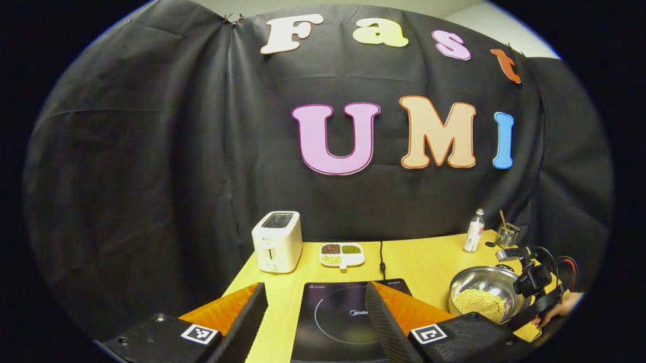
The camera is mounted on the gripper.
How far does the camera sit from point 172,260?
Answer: Depth: 0.503m.
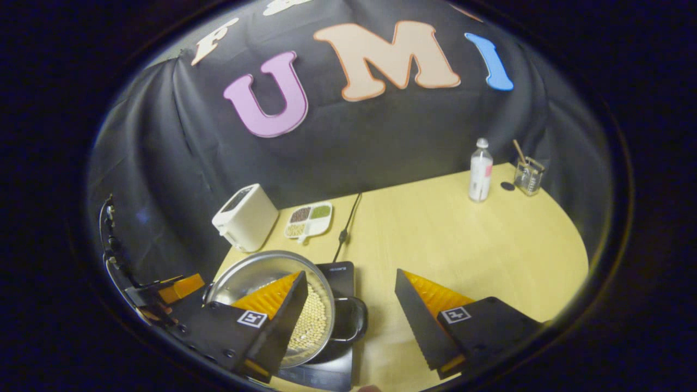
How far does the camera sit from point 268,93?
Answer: Depth: 0.391m.
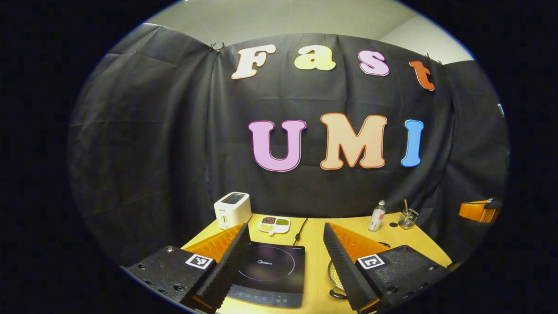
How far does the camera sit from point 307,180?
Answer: Depth: 0.729m.
